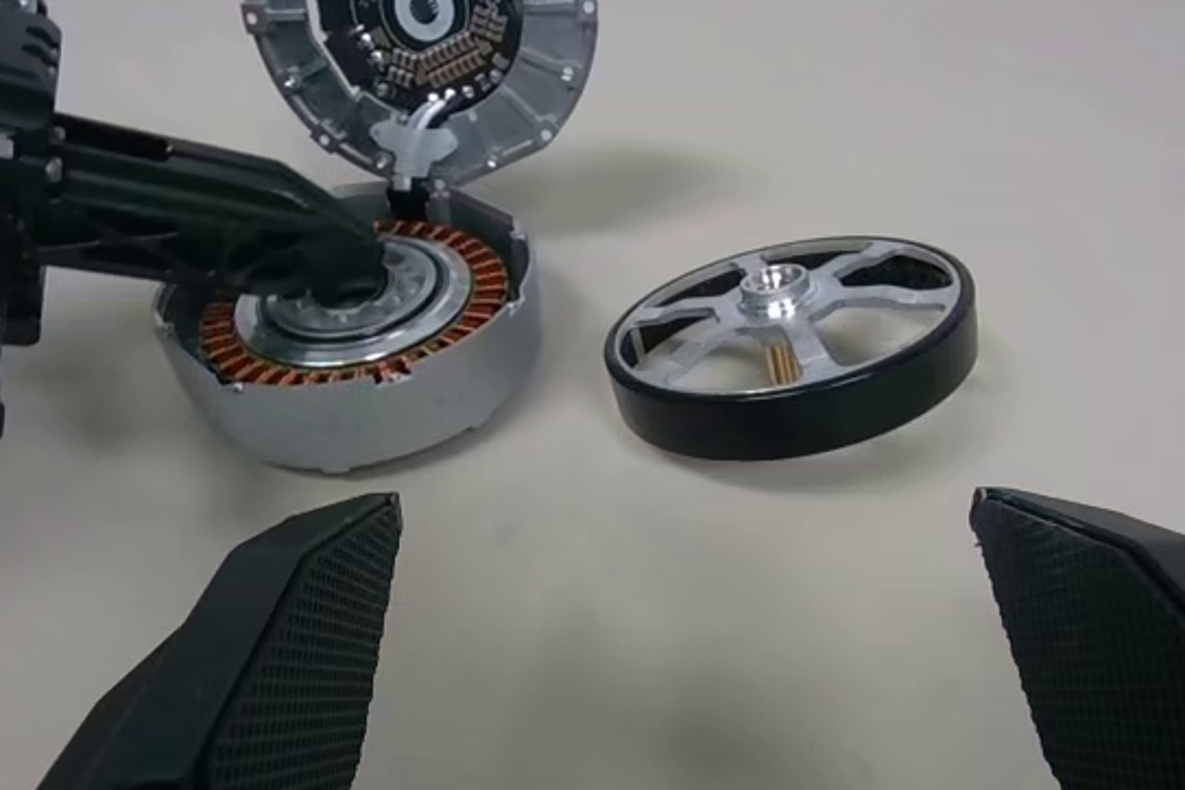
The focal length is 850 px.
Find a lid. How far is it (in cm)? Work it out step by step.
Location: (422, 33)
Edges: (258, 45), (594, 45)
Span in pixels = 594 - 258 = 336 px
Physical span ≈ 8.9 cm
Depth = focal length * physical span / span in pixels = 850 * 8.9 / 336 = 22.5 cm
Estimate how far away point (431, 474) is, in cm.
19.8
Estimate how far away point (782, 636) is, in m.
0.152
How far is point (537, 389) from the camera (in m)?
0.217
